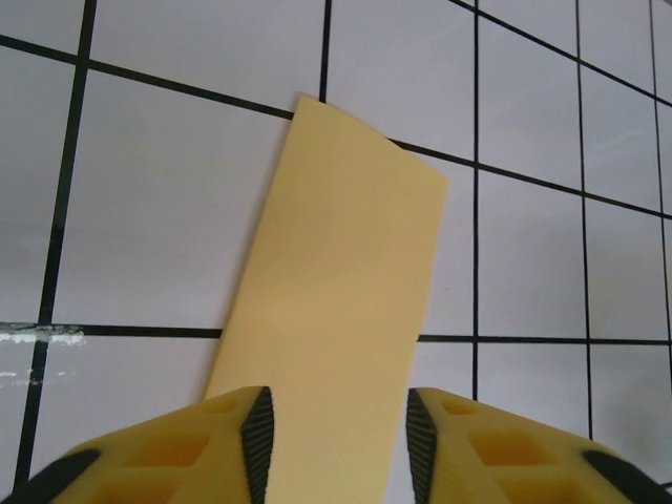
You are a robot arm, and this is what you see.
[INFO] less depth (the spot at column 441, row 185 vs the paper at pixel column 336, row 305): The paper at pixel column 336, row 305.
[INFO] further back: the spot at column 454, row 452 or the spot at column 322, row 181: The spot at column 322, row 181.
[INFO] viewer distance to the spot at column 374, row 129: 8.4 in.
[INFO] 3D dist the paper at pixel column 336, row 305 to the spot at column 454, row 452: 5.2 in.
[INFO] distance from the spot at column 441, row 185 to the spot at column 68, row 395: 7.7 in.
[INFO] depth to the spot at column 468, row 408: 3.1 in.
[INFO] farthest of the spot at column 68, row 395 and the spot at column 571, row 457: The spot at column 68, row 395.
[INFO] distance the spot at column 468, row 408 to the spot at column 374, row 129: 6.4 in.
